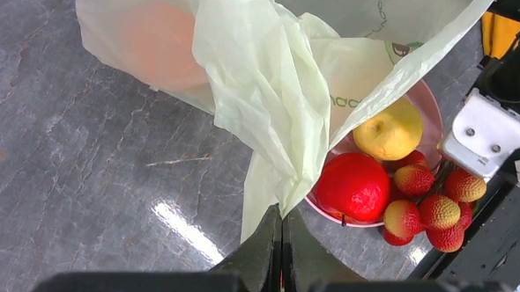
### If I wanted my jaws lined up with the bag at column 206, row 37, how far would I slide sideways?
Left: 0.031 m

### The pink plate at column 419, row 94 - right of the hand or not? Answer yes or no.
Yes

### remaining end effector advance to the bag?
~0.050 m

### Give the along-axis distance from the fingertip plane to the pink plate.
~0.254 m

